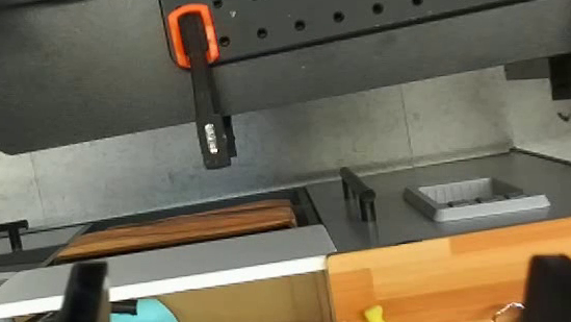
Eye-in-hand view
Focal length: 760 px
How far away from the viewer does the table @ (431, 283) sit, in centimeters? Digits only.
68.9
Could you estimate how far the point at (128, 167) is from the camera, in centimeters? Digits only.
130.5
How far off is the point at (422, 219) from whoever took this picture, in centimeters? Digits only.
82.2
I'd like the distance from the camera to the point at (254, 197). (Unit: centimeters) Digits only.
128.0
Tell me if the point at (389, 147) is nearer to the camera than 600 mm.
no
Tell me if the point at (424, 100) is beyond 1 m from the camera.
yes
